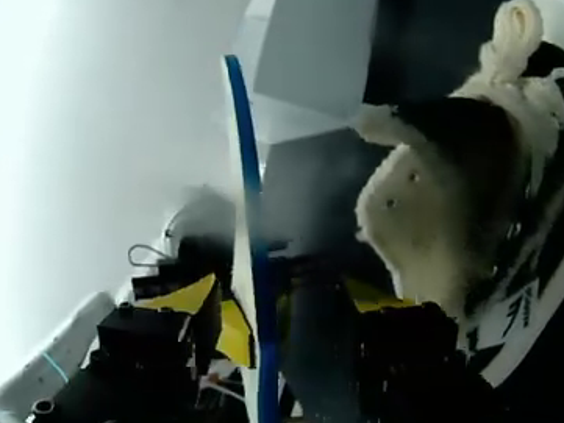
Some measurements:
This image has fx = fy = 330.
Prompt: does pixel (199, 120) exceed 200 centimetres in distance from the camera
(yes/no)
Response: no

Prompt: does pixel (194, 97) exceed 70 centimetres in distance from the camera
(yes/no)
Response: yes

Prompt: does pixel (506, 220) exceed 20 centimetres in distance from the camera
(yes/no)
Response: no

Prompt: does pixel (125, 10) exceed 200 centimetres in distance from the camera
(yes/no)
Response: no

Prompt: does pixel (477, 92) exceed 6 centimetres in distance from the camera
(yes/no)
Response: yes

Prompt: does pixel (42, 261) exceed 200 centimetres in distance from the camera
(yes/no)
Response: no

